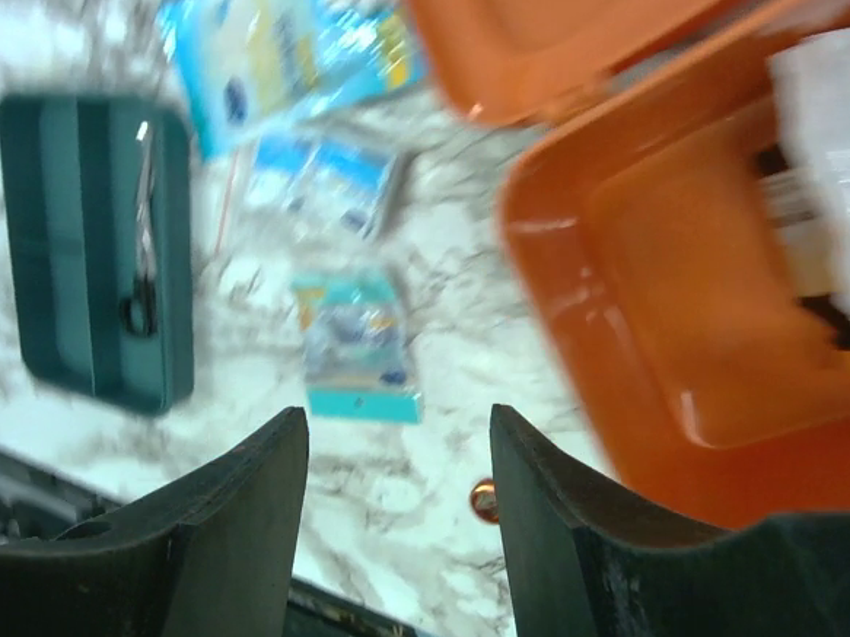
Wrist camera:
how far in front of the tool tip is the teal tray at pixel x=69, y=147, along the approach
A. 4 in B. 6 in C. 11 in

C. 11 in

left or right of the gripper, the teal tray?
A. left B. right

A. left

